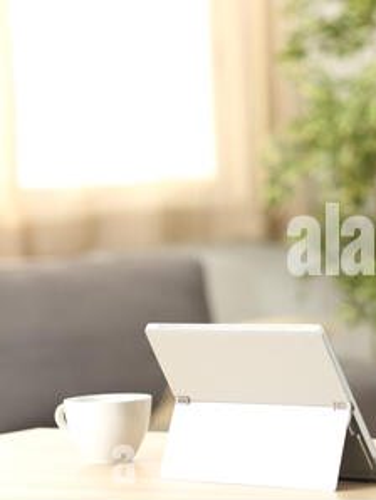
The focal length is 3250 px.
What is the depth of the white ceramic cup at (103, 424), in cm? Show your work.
Edges: (54, 418), (150, 418)
Real span ≈ 11.0 cm
Apparent span = 150 − 54 = 96 px
Depth = focal length × real span ÷ apparent span = 3250 × 11.0 ÷ 96 = 372.4 cm
